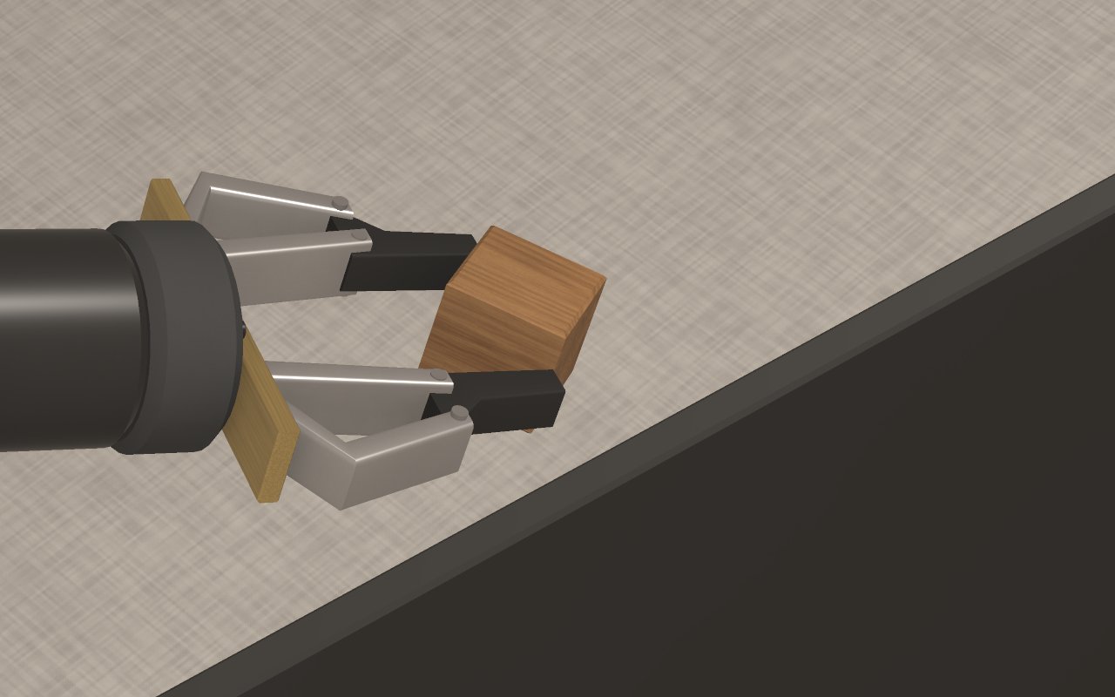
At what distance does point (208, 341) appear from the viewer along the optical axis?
2.970 feet

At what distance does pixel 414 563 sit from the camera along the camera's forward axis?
64.4 cm

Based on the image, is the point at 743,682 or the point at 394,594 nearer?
the point at 394,594

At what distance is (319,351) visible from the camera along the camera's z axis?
1329 millimetres

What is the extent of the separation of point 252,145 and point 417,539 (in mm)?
204

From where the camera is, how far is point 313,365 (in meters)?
0.925

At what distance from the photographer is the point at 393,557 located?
1.267 metres

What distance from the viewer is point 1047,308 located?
71.3 centimetres

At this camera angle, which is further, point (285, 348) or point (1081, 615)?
point (285, 348)

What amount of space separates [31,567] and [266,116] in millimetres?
232

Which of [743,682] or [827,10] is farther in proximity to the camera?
[827,10]

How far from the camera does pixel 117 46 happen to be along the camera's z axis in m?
1.431

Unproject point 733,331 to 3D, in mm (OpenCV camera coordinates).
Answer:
(65, -6, 1339)

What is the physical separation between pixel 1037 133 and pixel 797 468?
0.737 meters

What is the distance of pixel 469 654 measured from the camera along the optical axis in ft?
2.180

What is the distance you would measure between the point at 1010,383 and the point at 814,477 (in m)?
0.051

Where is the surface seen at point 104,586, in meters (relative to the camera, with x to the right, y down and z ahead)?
(-0.158, 0.083, 1.256)

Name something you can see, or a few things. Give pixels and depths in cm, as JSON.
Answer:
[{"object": "cube", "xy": [513, 310], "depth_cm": 95.6}]
